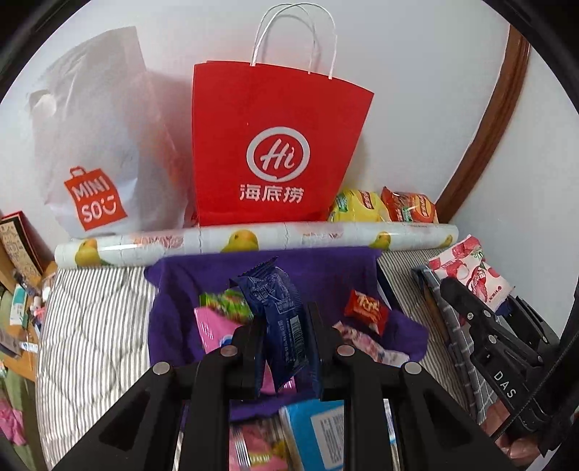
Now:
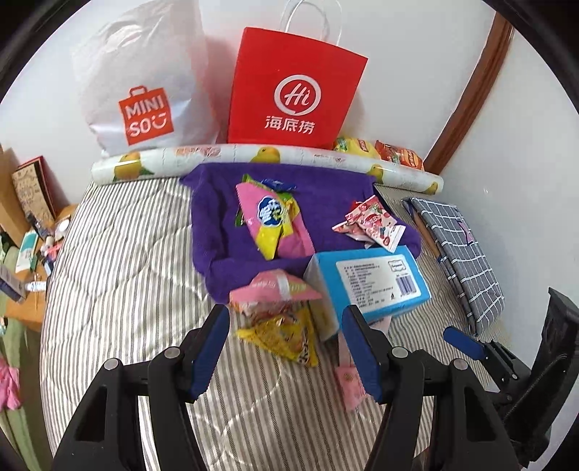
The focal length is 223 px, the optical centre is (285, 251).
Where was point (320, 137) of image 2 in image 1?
[313, 204]
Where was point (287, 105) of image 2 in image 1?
[265, 170]
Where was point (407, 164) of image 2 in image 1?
[418, 216]
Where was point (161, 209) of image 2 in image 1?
[126, 313]
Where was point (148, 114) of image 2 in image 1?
[96, 196]
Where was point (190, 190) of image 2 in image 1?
[154, 289]
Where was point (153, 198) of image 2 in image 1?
[118, 295]
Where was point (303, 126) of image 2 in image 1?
[289, 194]
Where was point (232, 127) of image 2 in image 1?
[199, 203]
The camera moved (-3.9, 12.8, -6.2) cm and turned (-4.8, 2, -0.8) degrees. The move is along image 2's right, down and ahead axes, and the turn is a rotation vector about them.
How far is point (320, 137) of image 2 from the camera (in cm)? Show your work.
In image 1: (313, 204)
Lens distortion: too large to triangulate
Depth by eye ≈ 41.1 cm
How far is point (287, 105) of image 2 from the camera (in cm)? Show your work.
In image 1: (265, 170)
Lens distortion: too large to triangulate
Depth by eye ≈ 33.9 cm
